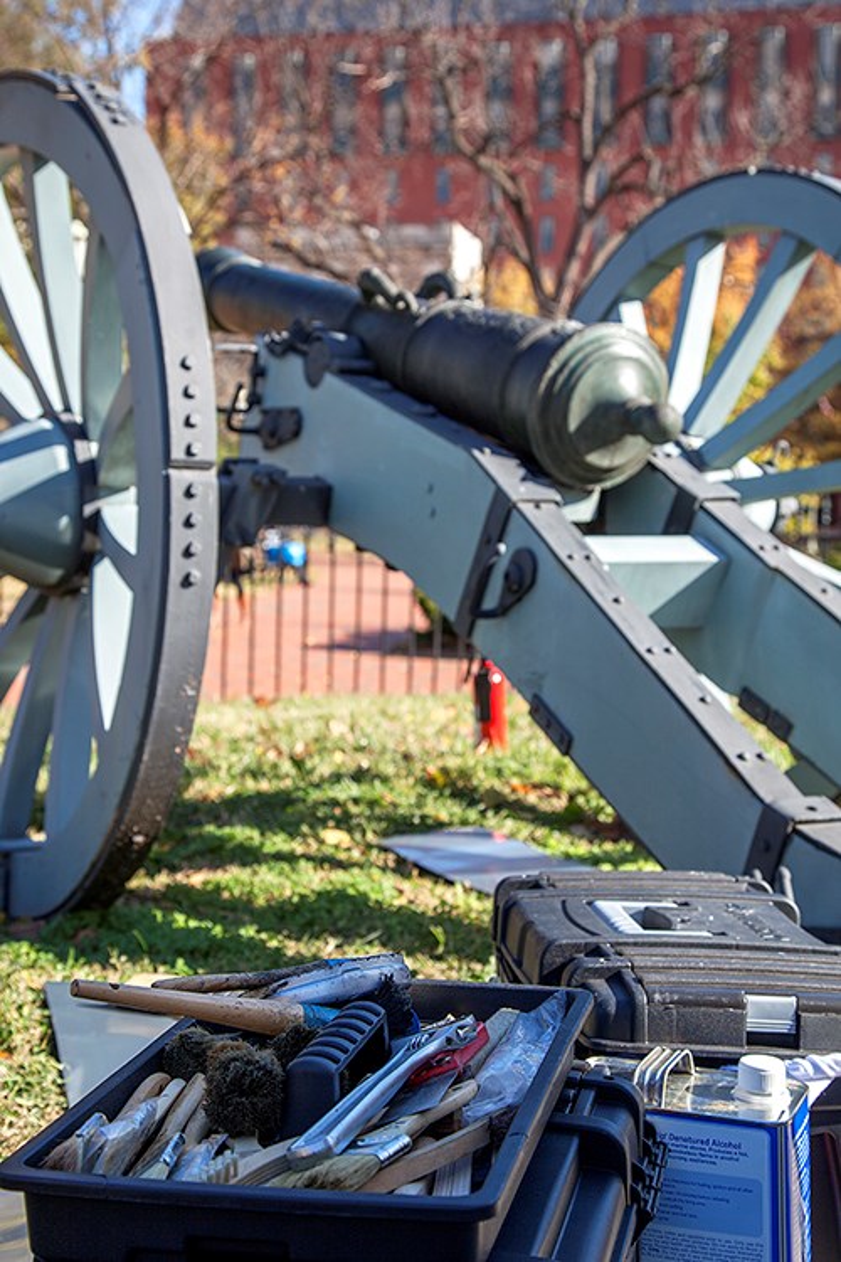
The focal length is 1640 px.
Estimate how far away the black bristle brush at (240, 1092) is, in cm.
168.7
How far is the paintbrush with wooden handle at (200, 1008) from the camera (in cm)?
194.6
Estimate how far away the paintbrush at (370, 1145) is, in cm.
154.7
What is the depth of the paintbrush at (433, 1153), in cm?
159.8
